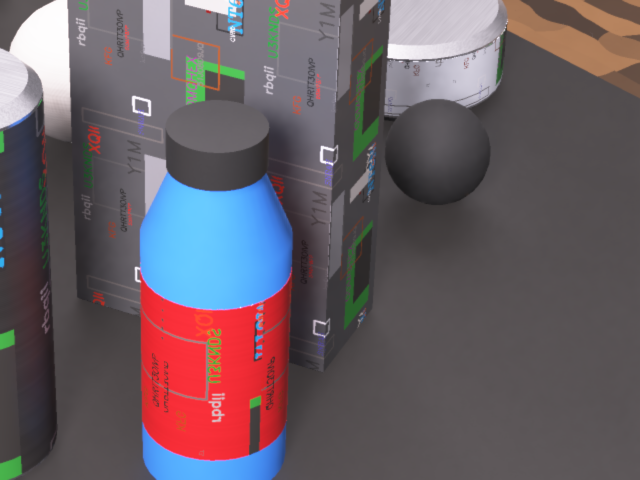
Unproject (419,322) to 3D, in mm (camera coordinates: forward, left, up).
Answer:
(743, -35, -29)

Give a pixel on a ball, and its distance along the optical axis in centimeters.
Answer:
(437, 151), 78.1 centimeters

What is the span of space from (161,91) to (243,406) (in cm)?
11.0

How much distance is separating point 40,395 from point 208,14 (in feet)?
0.424

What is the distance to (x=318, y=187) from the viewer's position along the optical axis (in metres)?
0.677

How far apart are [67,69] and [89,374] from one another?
141 mm

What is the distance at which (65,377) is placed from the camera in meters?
0.710

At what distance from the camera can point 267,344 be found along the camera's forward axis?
2.089 feet

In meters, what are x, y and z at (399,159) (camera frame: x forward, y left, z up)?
(0.788, -0.030, 0.030)

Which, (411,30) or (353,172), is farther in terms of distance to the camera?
(411,30)

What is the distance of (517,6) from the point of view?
2514mm

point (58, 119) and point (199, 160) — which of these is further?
point (58, 119)

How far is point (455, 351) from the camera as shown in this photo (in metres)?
0.730

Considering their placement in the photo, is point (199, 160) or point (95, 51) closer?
point (199, 160)

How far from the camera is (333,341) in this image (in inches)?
28.23

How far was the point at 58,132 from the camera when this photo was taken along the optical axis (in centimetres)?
81.5

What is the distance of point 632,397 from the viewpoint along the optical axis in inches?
28.02

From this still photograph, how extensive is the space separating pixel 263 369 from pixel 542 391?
0.117 meters
